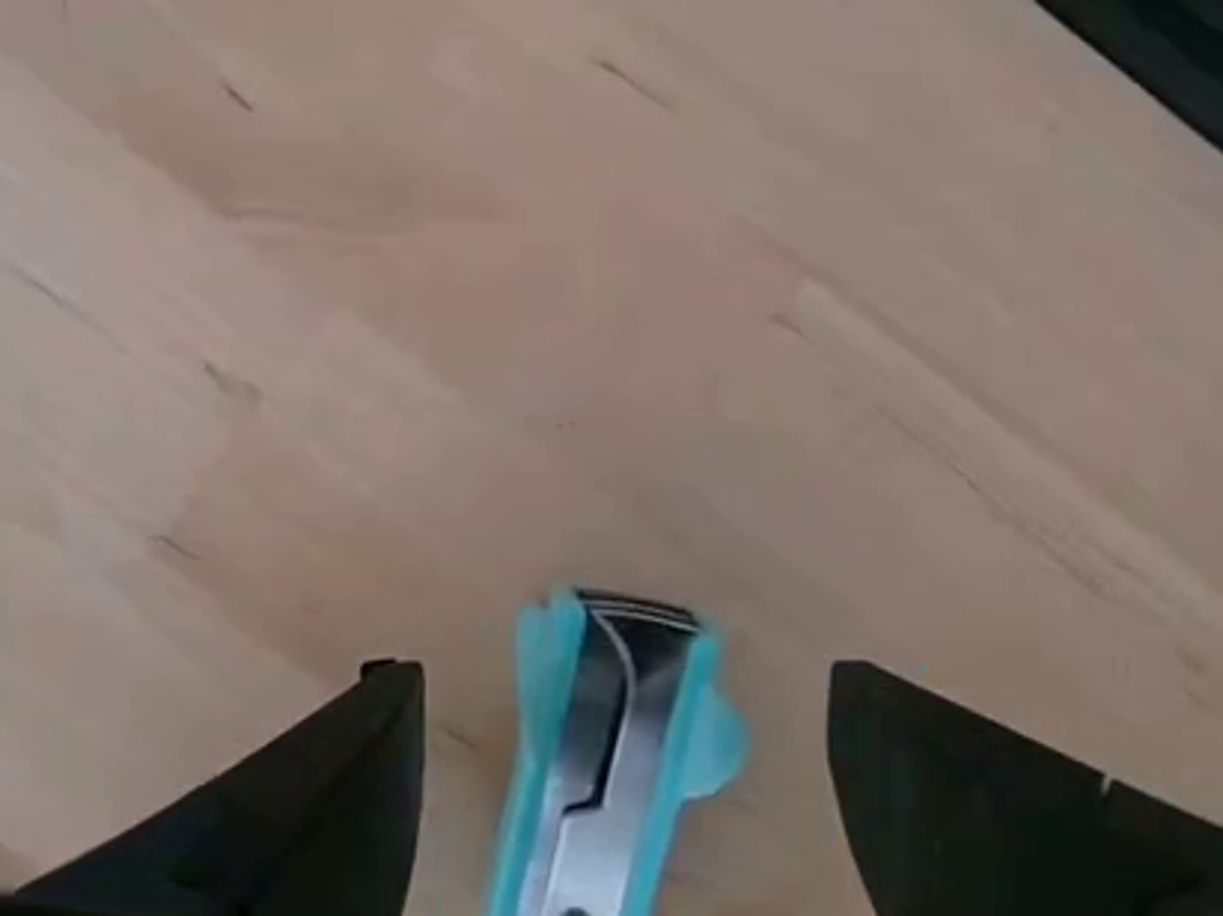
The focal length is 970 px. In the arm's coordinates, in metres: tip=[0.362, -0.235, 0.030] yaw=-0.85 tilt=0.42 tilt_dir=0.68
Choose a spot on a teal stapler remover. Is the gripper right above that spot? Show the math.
Teal stapler remover: pixel (602, 780)
Where the gripper would land: (622, 699)
Offset right in the image: about -0.003 m
Offset up in the image: about -0.011 m
Image right, in the arm's axes = (cos(yaw), sin(yaw)) = (cos(-0.85), sin(-0.85)) = (0.660, -0.751)
Image up, in the arm's axes = (-sin(yaw), cos(yaw)) = (0.751, 0.660)
Move = offset right * image right + offset up * image up = -0.003 * (0.660, -0.751) + (-0.011) * (0.751, 0.660) = (-0.010, -0.005) m
Target = tip + move = (0.362, -0.235) + (-0.010, -0.005) = (0.352, -0.240) m
Distance to move = sqrt((-0.010)^2 + (-0.005)^2) = 0.011 m
Lined up (within 0.02 m)? 0.011 < 0.02, so yes
